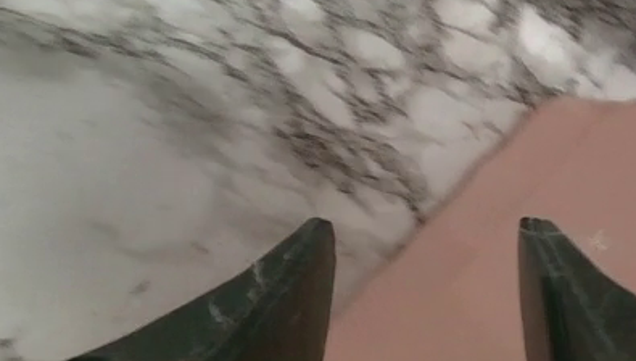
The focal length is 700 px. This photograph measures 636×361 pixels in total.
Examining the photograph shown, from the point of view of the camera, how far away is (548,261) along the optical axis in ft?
0.364

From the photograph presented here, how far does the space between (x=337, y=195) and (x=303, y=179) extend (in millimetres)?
15

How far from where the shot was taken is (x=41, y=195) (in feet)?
0.655

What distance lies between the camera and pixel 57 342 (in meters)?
0.215

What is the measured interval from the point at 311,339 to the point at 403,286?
0.116 metres

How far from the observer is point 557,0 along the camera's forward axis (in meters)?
0.251

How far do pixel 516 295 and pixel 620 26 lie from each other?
0.454 feet

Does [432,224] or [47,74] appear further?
[432,224]

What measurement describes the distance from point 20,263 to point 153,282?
1.40 inches

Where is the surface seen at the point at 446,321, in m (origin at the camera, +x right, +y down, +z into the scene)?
(0.039, 0.043, 0.210)

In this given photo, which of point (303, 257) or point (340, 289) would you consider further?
point (340, 289)

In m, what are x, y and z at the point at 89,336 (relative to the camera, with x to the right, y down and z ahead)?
(-0.063, 0.044, 0.219)

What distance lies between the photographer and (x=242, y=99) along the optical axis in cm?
21.4

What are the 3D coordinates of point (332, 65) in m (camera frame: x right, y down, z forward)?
(0.005, -0.036, 0.222)

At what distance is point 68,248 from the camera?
0.682 ft

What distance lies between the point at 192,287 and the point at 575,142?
0.436ft

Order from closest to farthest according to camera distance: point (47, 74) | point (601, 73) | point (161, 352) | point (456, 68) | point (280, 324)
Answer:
1. point (161, 352)
2. point (280, 324)
3. point (47, 74)
4. point (456, 68)
5. point (601, 73)

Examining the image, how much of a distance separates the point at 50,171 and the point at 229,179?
1.87 inches

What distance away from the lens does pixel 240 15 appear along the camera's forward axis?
205 millimetres

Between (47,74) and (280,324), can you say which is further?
(47,74)

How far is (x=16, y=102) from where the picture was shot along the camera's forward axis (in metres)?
0.190

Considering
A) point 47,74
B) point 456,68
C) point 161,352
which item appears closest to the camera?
point 161,352

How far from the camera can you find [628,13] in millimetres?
270
